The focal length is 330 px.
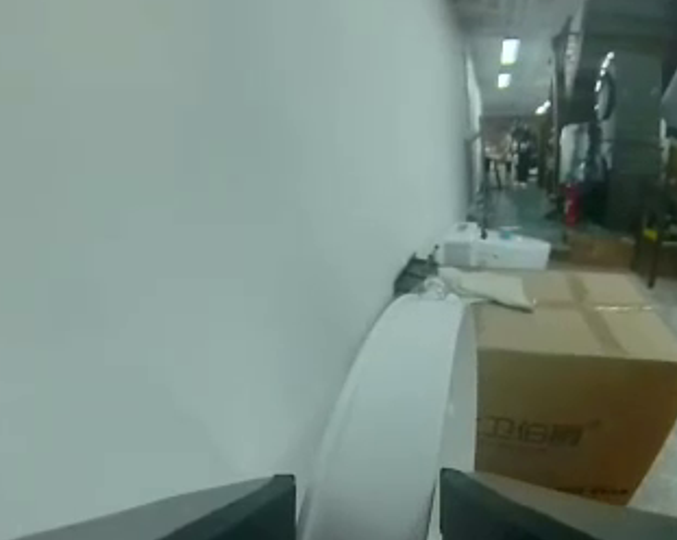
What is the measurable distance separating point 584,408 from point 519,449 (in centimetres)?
20.6

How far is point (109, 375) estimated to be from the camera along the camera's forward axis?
24.8 centimetres

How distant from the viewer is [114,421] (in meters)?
0.245

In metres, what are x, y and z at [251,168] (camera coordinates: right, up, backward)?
(-0.114, 0.134, -0.424)

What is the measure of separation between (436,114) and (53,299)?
6.035 feet

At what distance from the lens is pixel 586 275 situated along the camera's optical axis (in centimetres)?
99.0

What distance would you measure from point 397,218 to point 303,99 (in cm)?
57.7

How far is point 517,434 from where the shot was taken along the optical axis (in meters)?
0.681

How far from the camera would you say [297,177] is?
0.522 meters

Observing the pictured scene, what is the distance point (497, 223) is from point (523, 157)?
64.54 inches

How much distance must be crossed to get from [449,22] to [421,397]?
307.6 centimetres

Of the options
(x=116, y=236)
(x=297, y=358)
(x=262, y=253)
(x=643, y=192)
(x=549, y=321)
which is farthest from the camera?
(x=643, y=192)

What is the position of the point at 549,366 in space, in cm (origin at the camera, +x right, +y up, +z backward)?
(46.0, -20.1, -60.8)

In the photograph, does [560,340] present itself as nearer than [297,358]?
No

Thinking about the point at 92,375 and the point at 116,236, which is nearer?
the point at 92,375

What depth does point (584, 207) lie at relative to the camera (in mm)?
2960

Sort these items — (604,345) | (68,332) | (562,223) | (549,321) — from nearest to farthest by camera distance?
(68,332)
(604,345)
(549,321)
(562,223)

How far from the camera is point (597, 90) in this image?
2788 millimetres

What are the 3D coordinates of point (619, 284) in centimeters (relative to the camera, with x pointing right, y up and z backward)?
(93.8, -1.8, -88.5)

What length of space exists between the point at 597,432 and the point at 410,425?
2.773 feet

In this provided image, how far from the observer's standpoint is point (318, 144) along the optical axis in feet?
1.910

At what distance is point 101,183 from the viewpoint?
248 mm

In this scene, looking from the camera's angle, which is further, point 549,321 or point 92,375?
point 549,321
